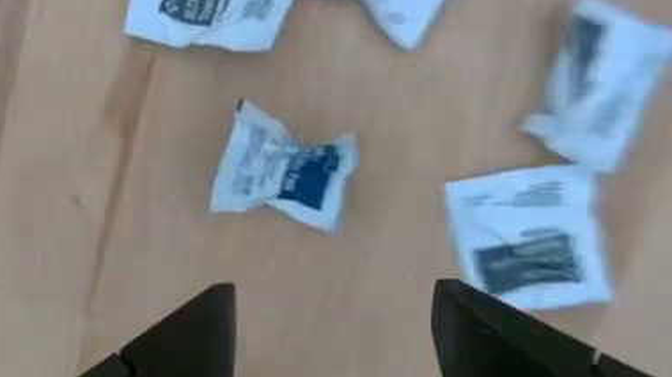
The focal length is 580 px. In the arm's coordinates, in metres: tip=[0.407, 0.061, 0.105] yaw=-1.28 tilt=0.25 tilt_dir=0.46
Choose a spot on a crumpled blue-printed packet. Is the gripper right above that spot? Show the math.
Crumpled blue-printed packet: pixel (282, 172)
Where the gripper would land: (317, 225)
Gap right in the image ~ -0.013 m
Gap up in the image ~ 0.020 m
Image right, in the arm's axes = (cos(yaw), sin(yaw)) = (cos(-1.28), sin(-1.28)) = (0.287, -0.958)
Image up, in the arm's axes = (-sin(yaw), cos(yaw)) = (0.958, 0.287)
Move = gap right * image right + gap up * image up = -0.013 * (0.287, -0.958) + 0.020 * (0.958, 0.287) = (0.015, 0.018) m
Goal = tip + move = (0.407, 0.061) + (0.015, 0.018) = (0.422, 0.079) m
Length of the move = sqrt(0.015**2 + 0.018**2) = 0.023 m
Lined up (within 0.02 m)? 0.023 >= 0.02, so no
